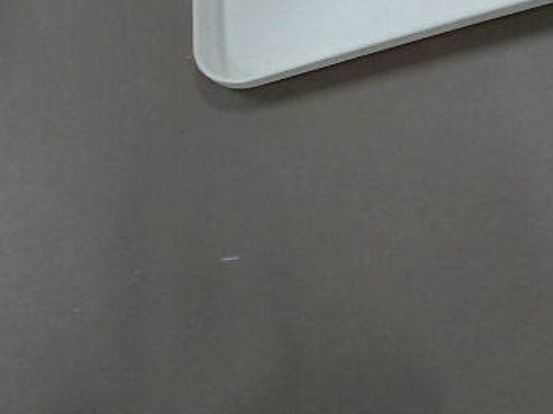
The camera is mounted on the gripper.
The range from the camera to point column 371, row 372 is 0.311 m.
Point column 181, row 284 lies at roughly 0.362 m from the camera.
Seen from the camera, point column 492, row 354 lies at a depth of 0.298 m.
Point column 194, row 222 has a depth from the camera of 0.375 m.
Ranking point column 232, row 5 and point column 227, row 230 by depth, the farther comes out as point column 232, row 5.
